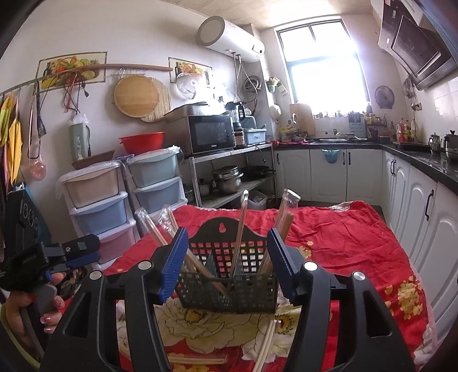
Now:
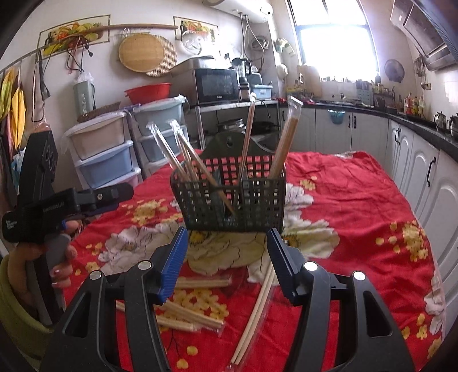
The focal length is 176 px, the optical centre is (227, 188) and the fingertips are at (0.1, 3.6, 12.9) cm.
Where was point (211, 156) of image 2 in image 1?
[204, 241]
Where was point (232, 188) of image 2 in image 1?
[225, 280]
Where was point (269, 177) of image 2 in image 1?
[261, 271]
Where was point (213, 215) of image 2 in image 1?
[207, 298]
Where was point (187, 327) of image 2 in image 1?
out of view
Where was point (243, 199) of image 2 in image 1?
[236, 288]
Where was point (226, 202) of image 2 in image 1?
[220, 288]
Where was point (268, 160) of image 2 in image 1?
[262, 244]
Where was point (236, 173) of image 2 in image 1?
[229, 256]
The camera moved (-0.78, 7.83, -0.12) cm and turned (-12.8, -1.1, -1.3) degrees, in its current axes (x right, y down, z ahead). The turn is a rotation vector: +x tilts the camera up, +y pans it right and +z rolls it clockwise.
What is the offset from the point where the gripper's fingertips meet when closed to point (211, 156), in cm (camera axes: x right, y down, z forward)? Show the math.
In image 1: (204, 241)
Lens distortion: small
Corrected for the turn = (204, 241) rotated by (12.8, 1.1, 1.3) degrees = (208, 200)
Shift in y = 200 - 156 = 44 px
Pixels from centre = 200 - 188 = 12 px
Depth = (focal length * move down - pixels from centre * move ahead) / shift = (176 * 7.83 - 12 * (-0.12)) / 44 = (1378.08 - (-1.44)) / 44 = 1379.52 / 44 = 31.4 cm
Right of the camera = (x - centre x) * depth / focal length = (211 - 227) * 31.4 / 176 = -2.9 cm
Down from the camera = (y - centre y) * depth / focal length = (156 - 188) * 31.4 / 176 = -5.7 cm
From the fingertips = (right, down, depth) - fingertips = (-2.9, -5.7, 31.4) - (0.1, 3.6, 12.9) = (-3.0, -9.3, 18.5) cm
Between the fingers? no
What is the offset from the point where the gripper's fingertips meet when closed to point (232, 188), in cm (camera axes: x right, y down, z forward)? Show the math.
In image 1: (225, 280)
Lens distortion: too large to triangulate
Depth by eye ≈ 25.2 cm
Right of the camera = (x - centre x) * depth / focal length = (232 - 227) * 25.2 / 176 = 0.7 cm
Down from the camera = (y - centre y) * depth / focal length = (188 - 188) * 25.2 / 176 = 0.0 cm
From the fingertips = (right, down, depth) - fingertips = (0.7, 0.0, 25.2) - (0.1, 3.6, 12.9) = (0.6, -3.6, 12.3) cm
Between the fingers? no
